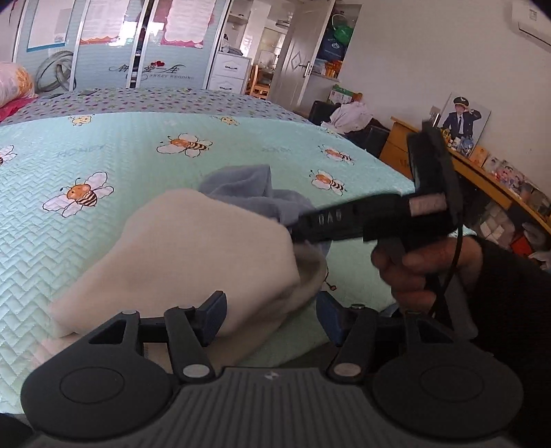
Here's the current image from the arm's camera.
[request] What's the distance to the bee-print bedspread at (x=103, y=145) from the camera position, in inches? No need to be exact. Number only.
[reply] 20
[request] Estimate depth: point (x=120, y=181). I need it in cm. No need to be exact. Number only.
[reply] 40
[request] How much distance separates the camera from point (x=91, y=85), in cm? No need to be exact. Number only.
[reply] 160
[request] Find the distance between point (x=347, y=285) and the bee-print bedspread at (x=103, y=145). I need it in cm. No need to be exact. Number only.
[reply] 62
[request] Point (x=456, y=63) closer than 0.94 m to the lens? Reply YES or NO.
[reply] NO
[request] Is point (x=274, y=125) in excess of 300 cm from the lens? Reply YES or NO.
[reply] NO
